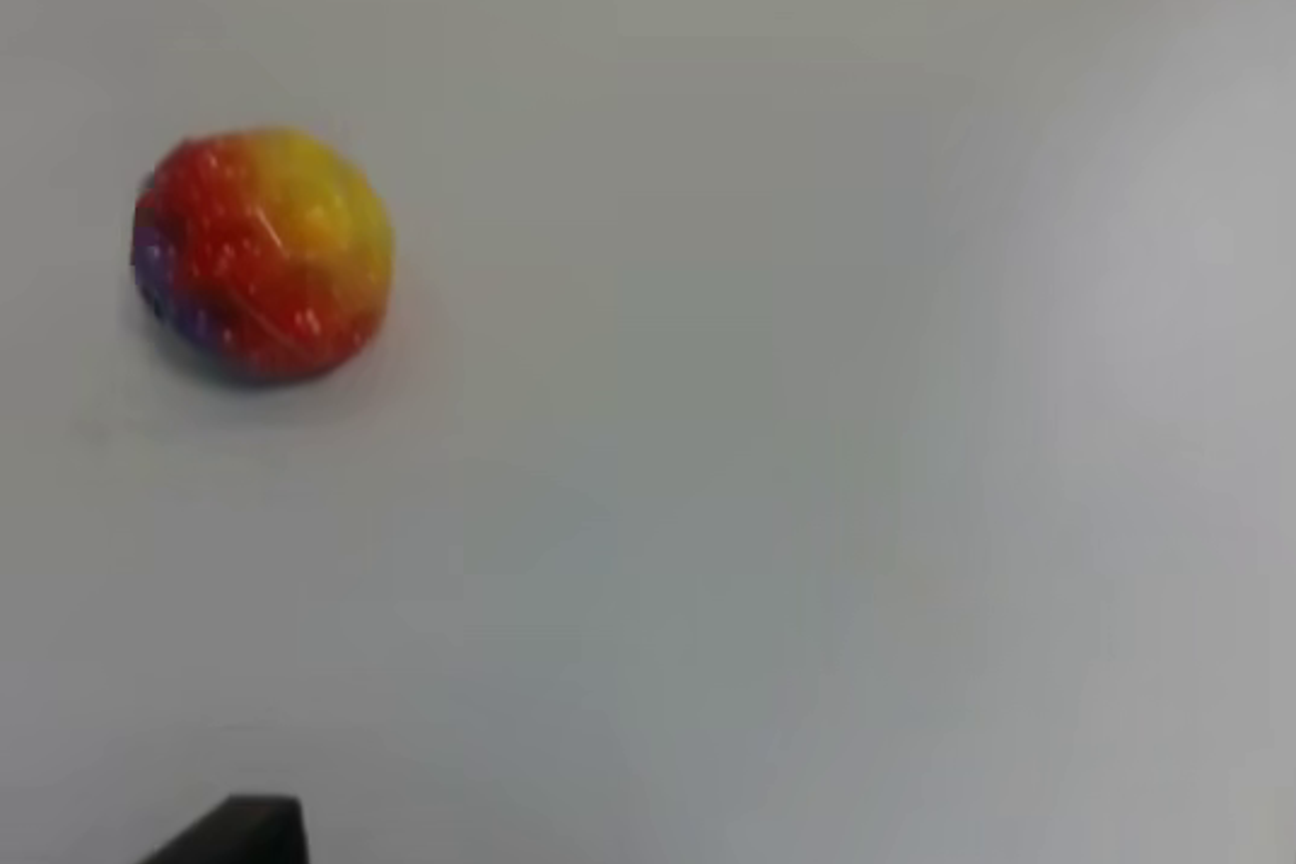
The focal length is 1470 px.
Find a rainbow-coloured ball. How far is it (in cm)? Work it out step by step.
Position in the image: (259, 257)
Edge pixels: (261, 131), (261, 380)
Apparent span = 380 - 131 = 249 px
Physical span ≈ 6.3 cm
Depth = focal length · physical span / apparent span = 1470 · 6.3 / 249 = 37.2 cm
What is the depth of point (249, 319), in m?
0.38
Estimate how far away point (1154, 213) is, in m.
0.44
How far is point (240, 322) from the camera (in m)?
0.38
